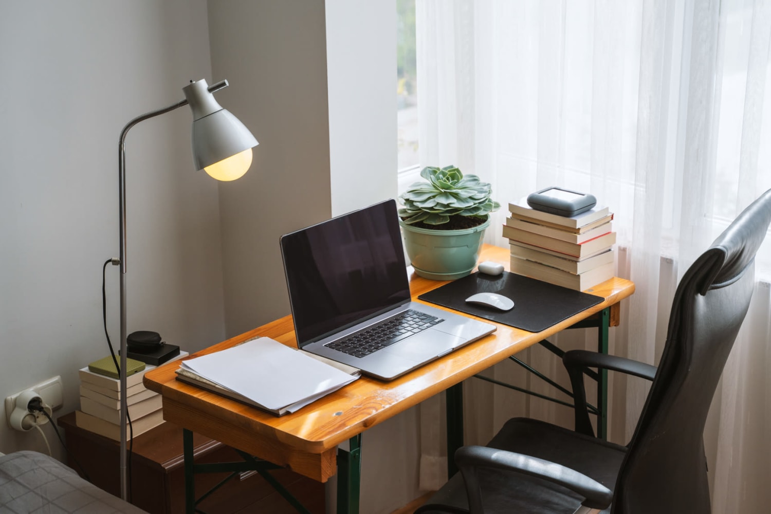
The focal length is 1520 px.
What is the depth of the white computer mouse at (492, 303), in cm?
361.7
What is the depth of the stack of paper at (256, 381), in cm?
326.4
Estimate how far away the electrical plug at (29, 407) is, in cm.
365.9
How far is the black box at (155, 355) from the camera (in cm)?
371.7
